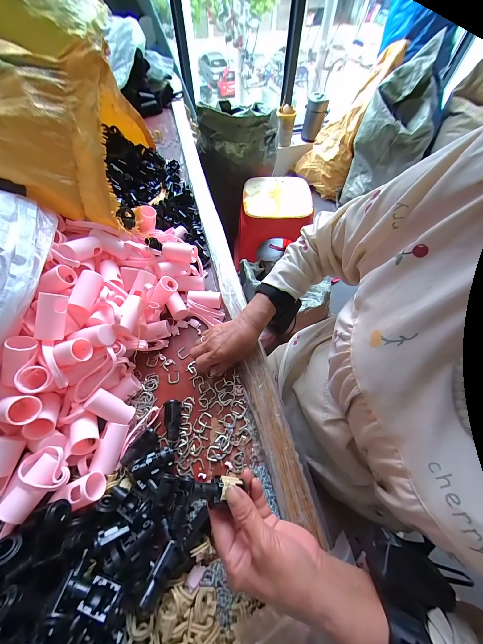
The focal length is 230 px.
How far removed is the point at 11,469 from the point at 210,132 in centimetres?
116.2

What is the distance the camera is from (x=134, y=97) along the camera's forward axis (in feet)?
2.80

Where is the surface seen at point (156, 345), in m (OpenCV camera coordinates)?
(-0.156, 0.043, 0.413)

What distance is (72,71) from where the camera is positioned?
1.110ft

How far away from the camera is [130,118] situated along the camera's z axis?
0.56 m

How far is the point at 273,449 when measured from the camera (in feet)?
1.05

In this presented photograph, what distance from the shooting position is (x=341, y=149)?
4.435 feet

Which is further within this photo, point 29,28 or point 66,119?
point 29,28

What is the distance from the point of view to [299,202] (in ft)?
3.08

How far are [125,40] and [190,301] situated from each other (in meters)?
1.02

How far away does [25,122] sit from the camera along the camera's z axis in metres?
0.32

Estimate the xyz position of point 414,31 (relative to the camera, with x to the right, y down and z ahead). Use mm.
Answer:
(805, -1359, 1067)

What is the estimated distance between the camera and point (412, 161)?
1212 millimetres

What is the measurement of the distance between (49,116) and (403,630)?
689mm

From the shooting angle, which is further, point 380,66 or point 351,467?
point 380,66

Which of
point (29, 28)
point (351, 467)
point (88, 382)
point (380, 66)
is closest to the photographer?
point (351, 467)

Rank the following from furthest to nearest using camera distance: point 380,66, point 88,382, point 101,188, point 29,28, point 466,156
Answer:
point 380,66, point 29,28, point 101,188, point 88,382, point 466,156

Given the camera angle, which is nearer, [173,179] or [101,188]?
[101,188]

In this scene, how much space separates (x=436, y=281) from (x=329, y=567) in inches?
10.08

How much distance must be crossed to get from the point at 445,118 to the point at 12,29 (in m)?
1.96

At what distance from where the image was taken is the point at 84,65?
334 millimetres

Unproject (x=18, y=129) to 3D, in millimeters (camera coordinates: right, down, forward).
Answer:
(-313, -270, 318)

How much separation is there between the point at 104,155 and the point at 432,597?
0.64 m
